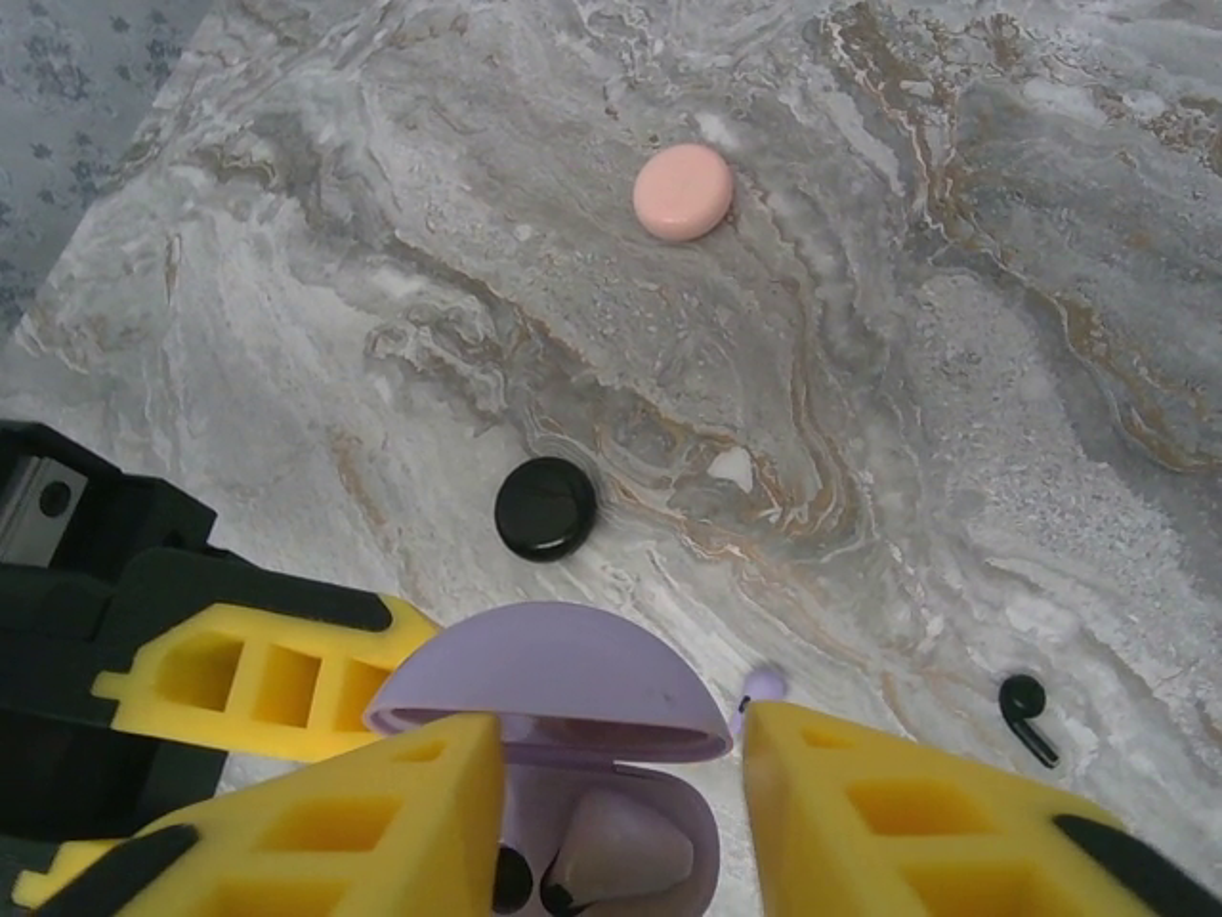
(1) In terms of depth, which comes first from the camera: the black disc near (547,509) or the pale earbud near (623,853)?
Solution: The pale earbud.
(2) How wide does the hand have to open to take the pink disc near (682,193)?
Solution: Approx. 0.049 m.
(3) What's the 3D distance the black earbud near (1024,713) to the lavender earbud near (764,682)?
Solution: Approx. 0.095 m.
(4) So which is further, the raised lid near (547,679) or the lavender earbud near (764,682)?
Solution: The lavender earbud.
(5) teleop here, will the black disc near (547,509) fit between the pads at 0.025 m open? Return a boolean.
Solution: False
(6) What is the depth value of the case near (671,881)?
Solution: Approx. 0.096 m.
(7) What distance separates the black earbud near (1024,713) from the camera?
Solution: Approx. 0.271 m.
